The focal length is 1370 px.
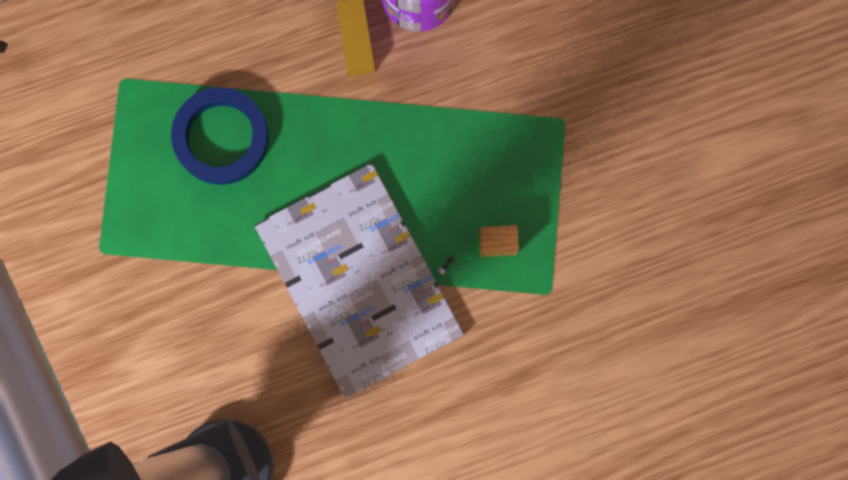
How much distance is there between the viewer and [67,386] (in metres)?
1.54

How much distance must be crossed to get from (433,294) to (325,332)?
5.04 inches

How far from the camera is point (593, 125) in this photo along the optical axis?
1576 mm

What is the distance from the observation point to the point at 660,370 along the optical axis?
154.2 cm

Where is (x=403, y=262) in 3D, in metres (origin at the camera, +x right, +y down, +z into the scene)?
(-0.023, 0.025, 1.540)

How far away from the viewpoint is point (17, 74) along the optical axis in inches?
62.33

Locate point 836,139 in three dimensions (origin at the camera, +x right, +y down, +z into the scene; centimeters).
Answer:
(47.4, -11.6, 157.5)

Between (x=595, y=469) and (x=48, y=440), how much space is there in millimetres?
829

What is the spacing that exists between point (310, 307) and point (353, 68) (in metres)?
0.28

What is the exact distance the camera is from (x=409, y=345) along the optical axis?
1529 millimetres

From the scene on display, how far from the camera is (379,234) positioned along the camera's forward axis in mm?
1544

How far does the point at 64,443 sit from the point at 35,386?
1.63 inches

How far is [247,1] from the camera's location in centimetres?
159.4

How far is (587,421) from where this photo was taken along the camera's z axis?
60.45 inches
